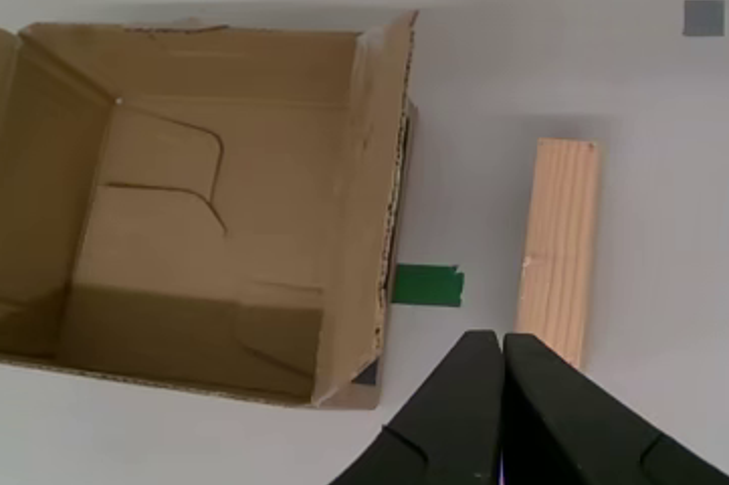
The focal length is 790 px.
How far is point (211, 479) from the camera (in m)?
0.501
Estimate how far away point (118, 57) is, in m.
0.503
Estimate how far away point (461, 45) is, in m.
0.531
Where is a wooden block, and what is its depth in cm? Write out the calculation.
Pixel: (566, 176)
Opposite edges: (525, 248), (591, 255)
Apparent size = sqrt((591 - 525)^2 + (255 - 248)^2) = 66 px
Physical size ≈ 3.5 cm
Depth = focal length * physical size / apparent size = 790 * 3.5 / 66 = 41.9 cm
